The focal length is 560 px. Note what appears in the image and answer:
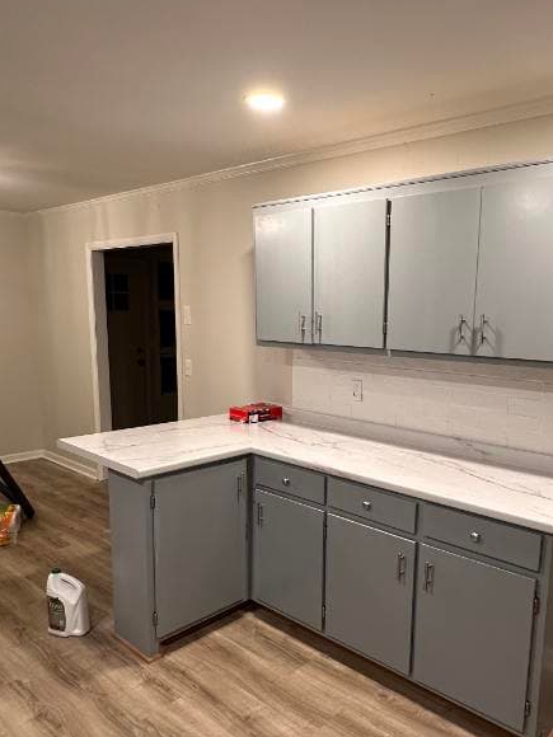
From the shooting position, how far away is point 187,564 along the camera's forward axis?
2.63m

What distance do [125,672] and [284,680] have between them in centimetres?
71

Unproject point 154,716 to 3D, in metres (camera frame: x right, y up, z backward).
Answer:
(-0.48, -1.41, -2.21)

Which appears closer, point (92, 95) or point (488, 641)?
point (488, 641)

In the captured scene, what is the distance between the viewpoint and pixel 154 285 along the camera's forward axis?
20.3ft

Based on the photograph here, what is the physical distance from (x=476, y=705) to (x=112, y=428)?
4.44 meters

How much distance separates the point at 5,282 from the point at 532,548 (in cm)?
556

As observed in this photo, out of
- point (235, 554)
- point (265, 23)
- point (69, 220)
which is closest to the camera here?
point (265, 23)

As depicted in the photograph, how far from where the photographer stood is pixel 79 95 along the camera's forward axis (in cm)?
265

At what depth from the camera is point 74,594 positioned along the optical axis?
2.78 metres

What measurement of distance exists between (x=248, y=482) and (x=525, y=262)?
1.67 metres

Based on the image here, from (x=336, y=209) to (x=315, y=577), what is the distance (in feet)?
5.86

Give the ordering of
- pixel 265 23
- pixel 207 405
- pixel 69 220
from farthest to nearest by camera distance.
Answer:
pixel 69 220
pixel 207 405
pixel 265 23

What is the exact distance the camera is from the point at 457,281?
2.32m

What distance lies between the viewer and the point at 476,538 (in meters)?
1.97

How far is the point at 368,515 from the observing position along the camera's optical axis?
2.34 m

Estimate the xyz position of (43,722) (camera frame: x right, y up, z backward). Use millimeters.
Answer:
(-898, -1409, -2210)

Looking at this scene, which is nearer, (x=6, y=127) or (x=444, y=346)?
(x=444, y=346)

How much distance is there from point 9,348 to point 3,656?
386cm

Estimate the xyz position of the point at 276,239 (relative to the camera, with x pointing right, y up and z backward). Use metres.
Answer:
(0.03, 0.68, -3.09)

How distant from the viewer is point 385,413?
9.82 ft

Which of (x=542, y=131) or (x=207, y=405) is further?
(x=207, y=405)

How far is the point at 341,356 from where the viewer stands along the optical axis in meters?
3.20
